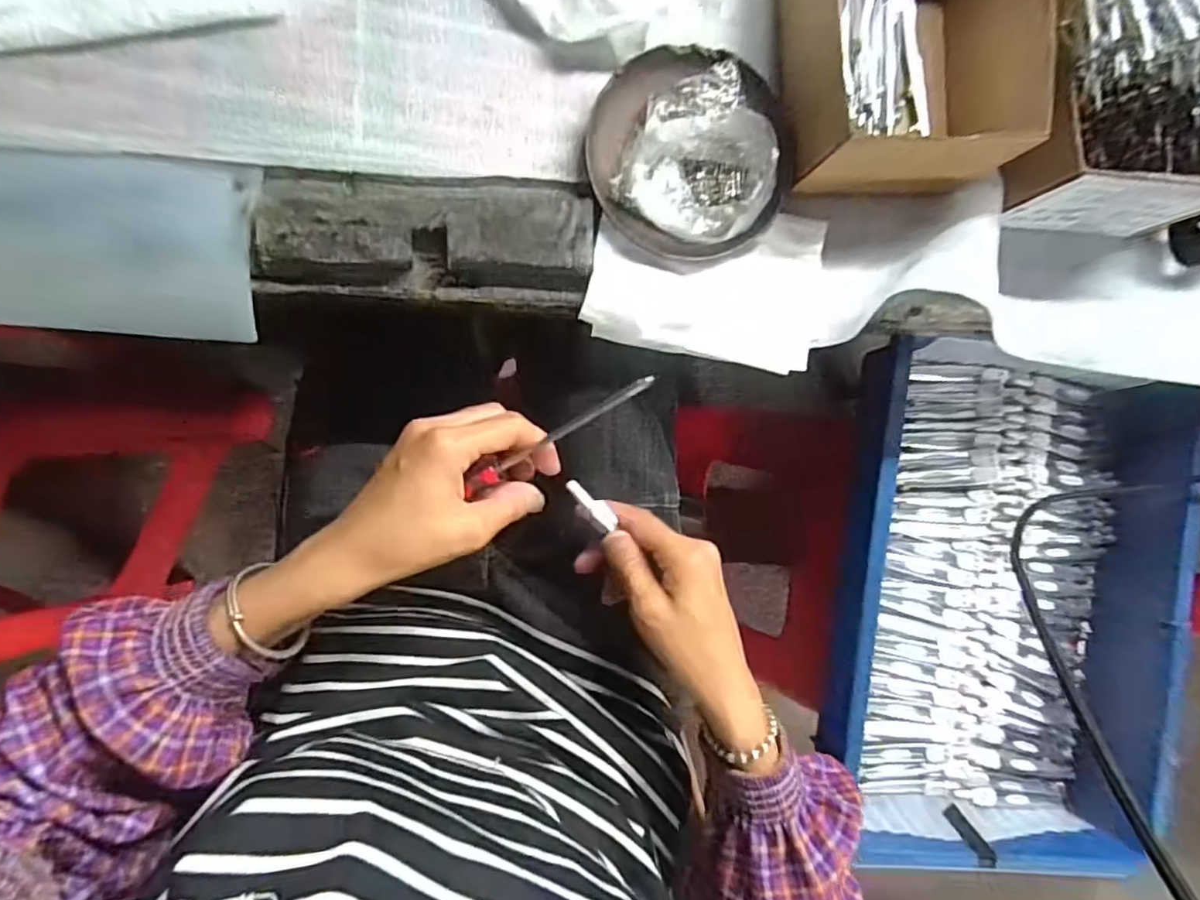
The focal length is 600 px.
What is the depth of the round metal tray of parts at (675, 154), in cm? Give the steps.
Edges: (687, 46), (687, 262)
Physical size ≈ 12.1 cm
Apparent size = 262 - 46 = 216 px
Distance from the camera = focal length × physical size / apparent size = 600 × 12.1 / 216 = 33.6 cm
